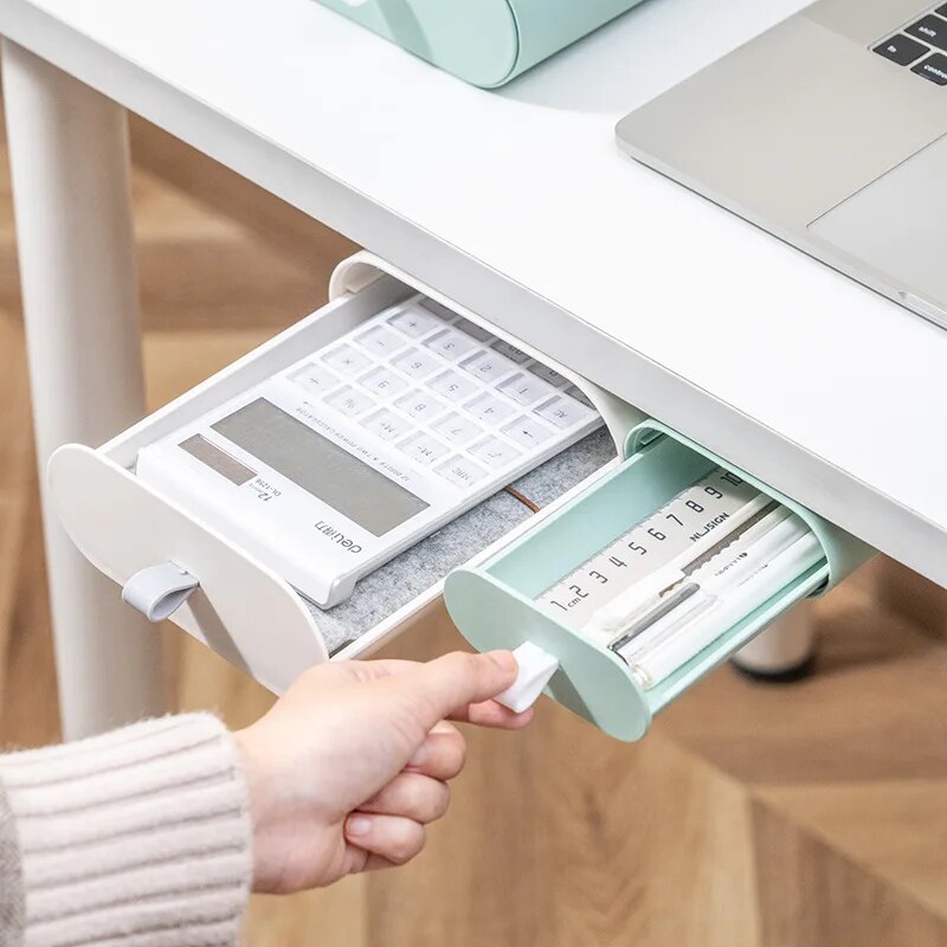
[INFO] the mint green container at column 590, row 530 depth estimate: 39 in.
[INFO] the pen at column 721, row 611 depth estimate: 37 in.
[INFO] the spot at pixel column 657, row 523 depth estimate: 39 in.
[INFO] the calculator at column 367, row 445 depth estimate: 40 in.
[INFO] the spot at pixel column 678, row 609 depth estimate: 37 in.
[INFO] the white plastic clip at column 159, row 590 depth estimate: 39 in.
